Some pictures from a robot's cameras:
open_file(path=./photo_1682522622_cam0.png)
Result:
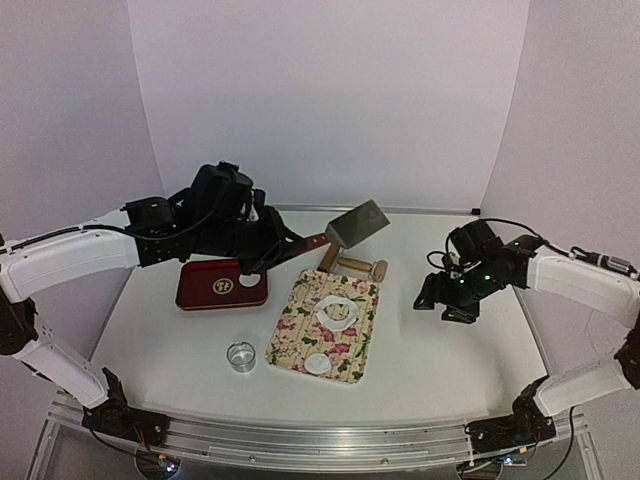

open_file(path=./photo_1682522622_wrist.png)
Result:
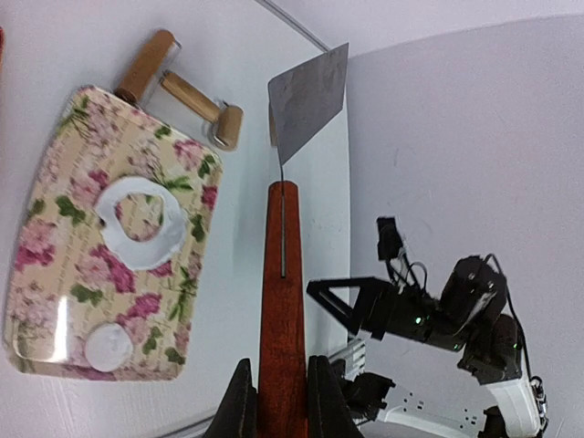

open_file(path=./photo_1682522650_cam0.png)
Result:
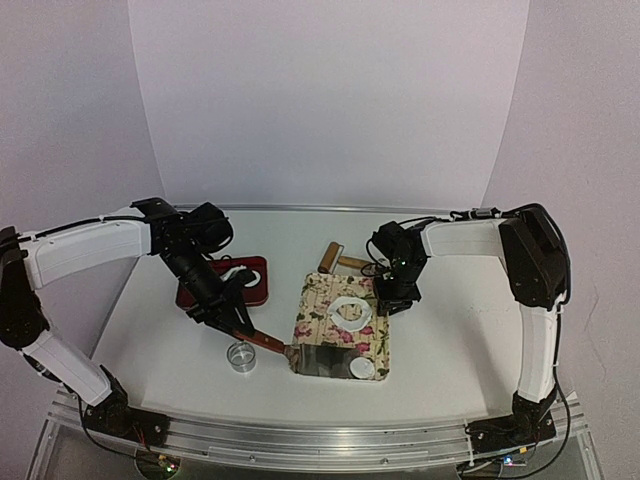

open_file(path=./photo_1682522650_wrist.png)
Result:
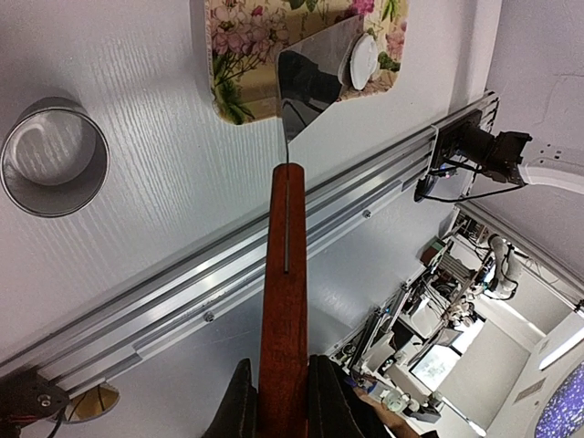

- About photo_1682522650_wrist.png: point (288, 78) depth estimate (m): 0.207
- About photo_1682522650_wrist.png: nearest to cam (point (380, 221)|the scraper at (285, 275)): scraper at (285, 275)
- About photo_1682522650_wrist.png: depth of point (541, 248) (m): 0.590
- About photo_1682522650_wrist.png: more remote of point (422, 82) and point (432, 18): point (422, 82)
